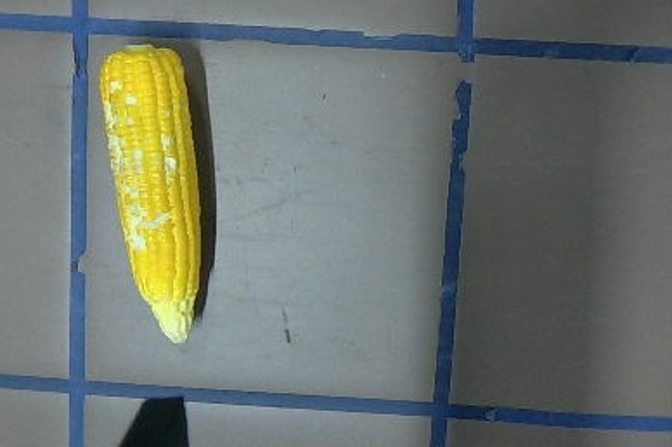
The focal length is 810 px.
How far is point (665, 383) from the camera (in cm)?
51.6
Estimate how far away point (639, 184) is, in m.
0.497
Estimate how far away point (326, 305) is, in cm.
51.5
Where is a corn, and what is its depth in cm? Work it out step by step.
Pixel: (144, 99)
Opposite edges: (137, 46), (178, 341)
Size in pixels = √((178 − 137)² + (341 − 46)²) = 298 px
Real size ≈ 18.0 cm
Distance = focal length × real size / size in pixels = 810 × 18.0 / 298 = 48.9 cm
